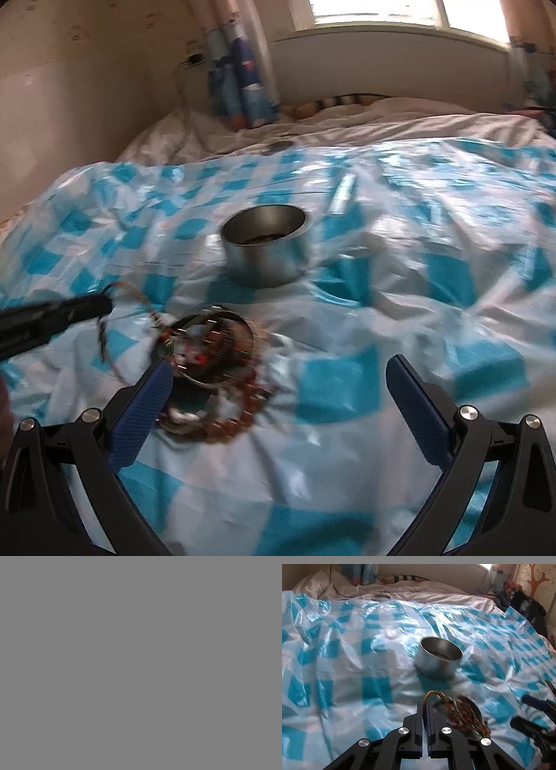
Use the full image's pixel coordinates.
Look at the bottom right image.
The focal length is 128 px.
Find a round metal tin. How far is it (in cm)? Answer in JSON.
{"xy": [437, 662], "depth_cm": 23.3}
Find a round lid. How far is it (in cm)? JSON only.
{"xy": [381, 597], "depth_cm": 58.9}
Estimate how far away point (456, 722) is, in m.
0.18
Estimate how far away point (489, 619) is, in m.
0.68
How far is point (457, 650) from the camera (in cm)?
28.7
